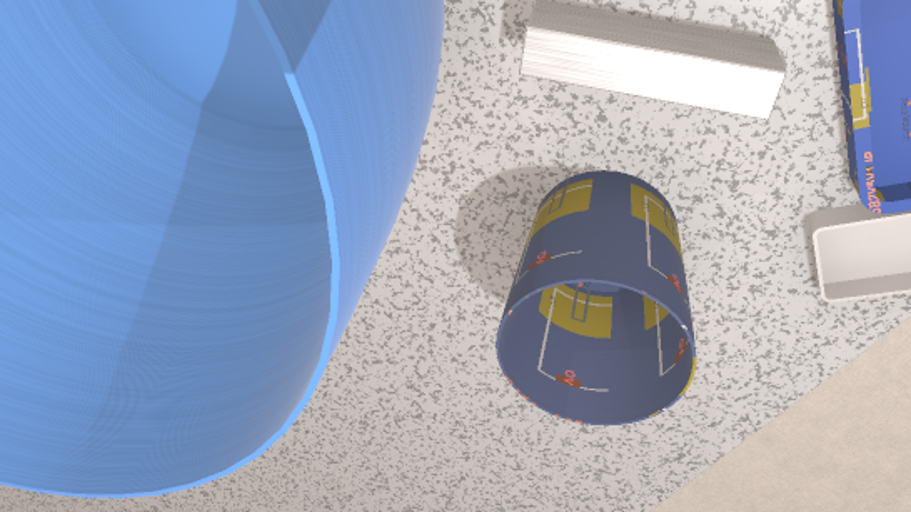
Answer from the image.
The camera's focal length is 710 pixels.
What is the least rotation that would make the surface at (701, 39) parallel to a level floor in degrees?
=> Approx. 90 deg.
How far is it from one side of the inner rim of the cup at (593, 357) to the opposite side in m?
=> Approx. 0.080m.
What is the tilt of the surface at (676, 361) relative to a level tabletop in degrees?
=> Approx. 88 deg.
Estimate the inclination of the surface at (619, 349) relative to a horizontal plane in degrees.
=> Approx. 87 deg.
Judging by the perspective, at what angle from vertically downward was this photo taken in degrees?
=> Approx. 39 deg.
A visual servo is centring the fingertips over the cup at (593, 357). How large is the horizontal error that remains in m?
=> Approx. 0.109m.
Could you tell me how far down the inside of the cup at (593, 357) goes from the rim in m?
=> Approx. 0.088m.
